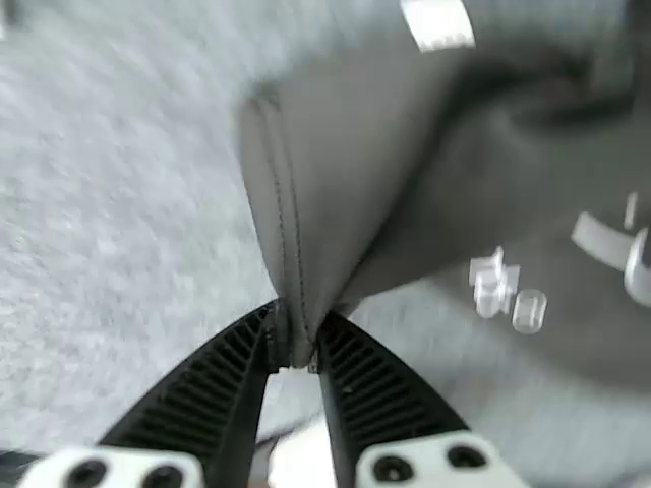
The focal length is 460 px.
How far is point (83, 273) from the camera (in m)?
0.20
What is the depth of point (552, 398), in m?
0.24
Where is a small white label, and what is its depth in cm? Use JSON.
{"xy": [439, 24], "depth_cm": 15.6}
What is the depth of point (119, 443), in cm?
7.9
